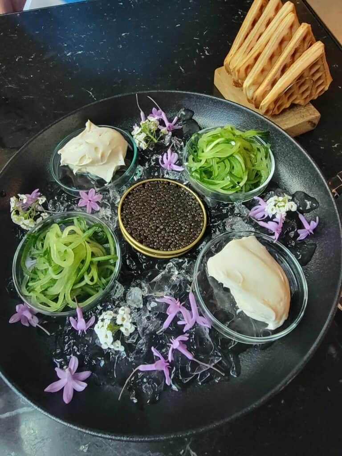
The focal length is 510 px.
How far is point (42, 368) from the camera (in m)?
0.36
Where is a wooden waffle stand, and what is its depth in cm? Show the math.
Pixel: (284, 119)
Edge pixels: (213, 81), (315, 127)
Size in the image = √((315 - 213)² + (127 - 81)²) = 112 px
Real size ≈ 10.4 cm
Distance from the camera = focal length × real size / size in the image = 510 × 10.4 / 112 = 47.4 cm
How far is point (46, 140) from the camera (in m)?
0.44
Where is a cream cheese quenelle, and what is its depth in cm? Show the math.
Pixel: (253, 280)
Edge pixels: (225, 246), (284, 320)
Size in the image = √((284 - 225)² + (320 - 246)²) = 95 px
Real size ≈ 6.7 cm
Distance from the camera = focal length × real size / size in the image = 510 × 6.7 / 95 = 36.0 cm
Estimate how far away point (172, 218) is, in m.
0.41
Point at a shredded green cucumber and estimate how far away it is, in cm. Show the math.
Pixel: (68, 264)
Edge pixels: (25, 295), (110, 233)
Size in the image = √((110 - 25)² + (295 - 233)²) = 105 px
Real size ≈ 7.6 cm
Distance from the camera = focal length × real size / size in the image = 510 × 7.6 / 105 = 36.9 cm
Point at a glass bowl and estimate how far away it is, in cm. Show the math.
Pixel: (226, 303)
Edge pixels: (193, 279), (305, 308)
Size in the image = √((305 - 193)² + (308 - 279)²) = 116 px
Real size ≈ 8.5 cm
Distance from the camera = focal length × real size / size in the image = 510 × 8.5 / 116 = 37.4 cm
